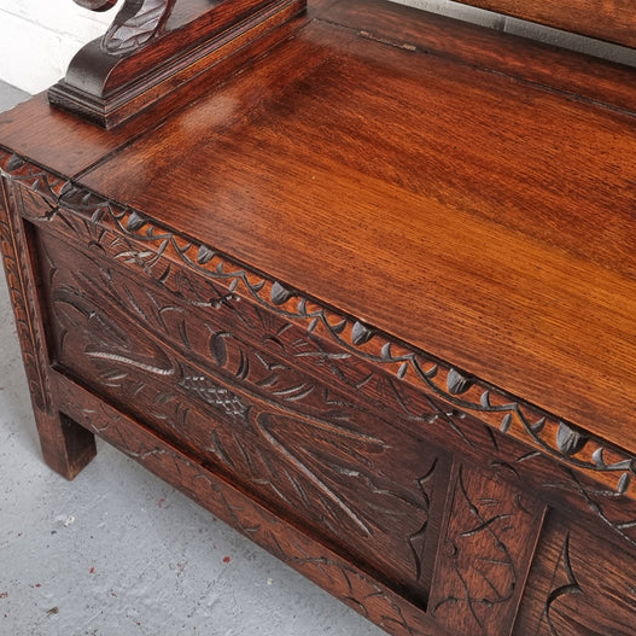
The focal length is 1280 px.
The wooden leg at x=33, y=339 and the carved wooden base block at x=179, y=53 are 0.38 m apart.
The length of the rectangular wooden panel at x=248, y=412 is about 0.47 m.
The carved molding strip at x=18, y=293 appears at a camera distance of 1.40 m.
The estimated distance from the carved molding strip at x=18, y=293 to the rectangular wooden panel at x=248, y=412 is 0.31 m.
